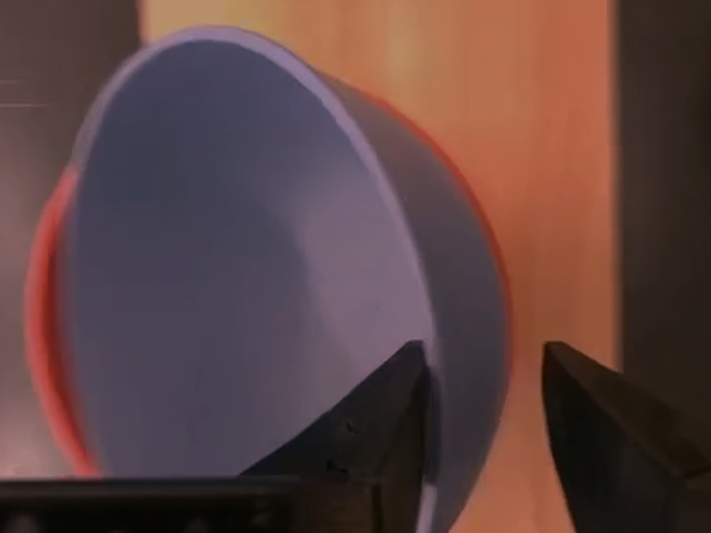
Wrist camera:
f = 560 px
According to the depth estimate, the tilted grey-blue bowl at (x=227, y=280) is 21 cm from the camera.
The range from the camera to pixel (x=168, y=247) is 20 cm.
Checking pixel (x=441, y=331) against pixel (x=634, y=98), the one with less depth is pixel (x=441, y=331).
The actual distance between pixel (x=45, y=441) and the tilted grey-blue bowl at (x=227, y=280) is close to 21 cm.
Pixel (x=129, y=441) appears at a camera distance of 19 cm.
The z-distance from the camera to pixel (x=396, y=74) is 22 cm.
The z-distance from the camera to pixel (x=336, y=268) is 20 cm.
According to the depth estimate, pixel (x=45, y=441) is 35 cm from the camera.
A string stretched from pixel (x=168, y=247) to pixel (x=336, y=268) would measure 6 cm.
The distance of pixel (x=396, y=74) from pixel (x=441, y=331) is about 15 cm.
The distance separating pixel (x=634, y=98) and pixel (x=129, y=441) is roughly 24 cm.
